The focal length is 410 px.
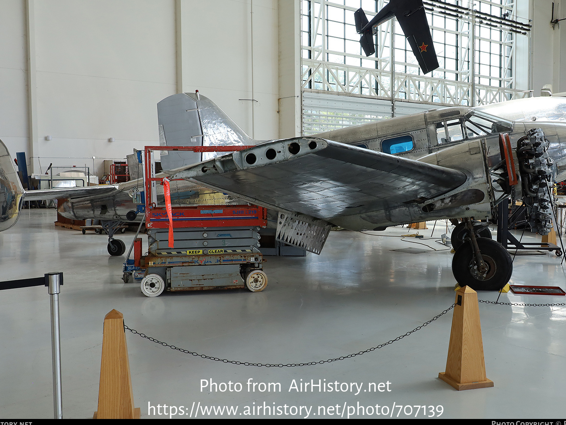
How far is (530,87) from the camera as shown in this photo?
1125 inches

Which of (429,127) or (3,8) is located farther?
(3,8)

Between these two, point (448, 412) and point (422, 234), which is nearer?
point (448, 412)

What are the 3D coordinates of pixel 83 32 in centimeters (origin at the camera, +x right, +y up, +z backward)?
(-914, 823, -1923)

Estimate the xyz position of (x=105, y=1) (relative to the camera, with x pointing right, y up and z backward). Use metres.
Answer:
(-8.27, 9.86, -19.58)

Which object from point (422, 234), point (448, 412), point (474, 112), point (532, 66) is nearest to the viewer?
point (448, 412)

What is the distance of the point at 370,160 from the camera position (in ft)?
13.3

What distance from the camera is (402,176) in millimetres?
4719

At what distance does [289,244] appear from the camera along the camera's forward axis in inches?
257

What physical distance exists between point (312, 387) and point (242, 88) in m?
20.8

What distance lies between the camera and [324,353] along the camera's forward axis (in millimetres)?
3925

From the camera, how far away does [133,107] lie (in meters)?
20.5

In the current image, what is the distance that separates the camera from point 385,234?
1419 centimetres

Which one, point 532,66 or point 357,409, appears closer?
point 357,409

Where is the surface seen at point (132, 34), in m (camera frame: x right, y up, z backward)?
(-7.23, 8.58, -20.11)

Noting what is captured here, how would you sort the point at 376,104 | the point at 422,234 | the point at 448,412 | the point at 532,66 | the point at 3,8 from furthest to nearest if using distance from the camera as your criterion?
the point at 532,66 > the point at 376,104 > the point at 3,8 > the point at 422,234 > the point at 448,412

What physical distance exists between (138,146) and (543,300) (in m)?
19.4

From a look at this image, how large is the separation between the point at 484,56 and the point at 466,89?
354cm

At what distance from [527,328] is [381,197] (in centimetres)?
228

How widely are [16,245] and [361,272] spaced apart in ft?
31.7

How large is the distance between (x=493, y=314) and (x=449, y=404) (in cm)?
259

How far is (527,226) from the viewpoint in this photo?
35.5 feet

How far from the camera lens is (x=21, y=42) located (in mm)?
18431
